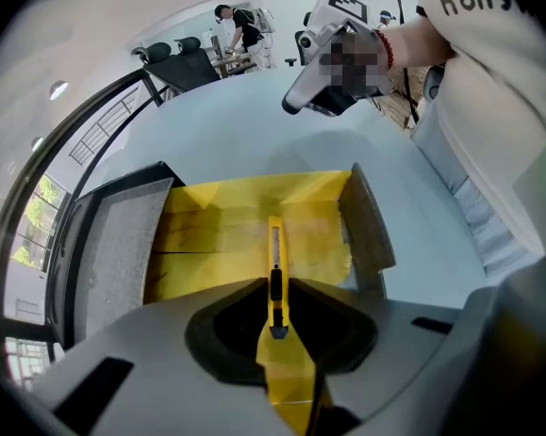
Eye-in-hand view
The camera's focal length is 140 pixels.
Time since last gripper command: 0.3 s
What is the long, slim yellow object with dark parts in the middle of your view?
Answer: It looks like a utility knife, or box cutter.
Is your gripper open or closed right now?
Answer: Closed on an object
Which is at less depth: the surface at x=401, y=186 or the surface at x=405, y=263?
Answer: The surface at x=405, y=263
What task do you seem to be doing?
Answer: I seem to be moving a utility knife into or out of an open box on the table.
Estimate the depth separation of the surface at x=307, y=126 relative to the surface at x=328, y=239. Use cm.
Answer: 8.5 cm
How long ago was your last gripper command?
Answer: My last gripper command was 0.3 s ago.
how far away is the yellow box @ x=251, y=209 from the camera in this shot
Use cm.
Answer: 14.4 cm
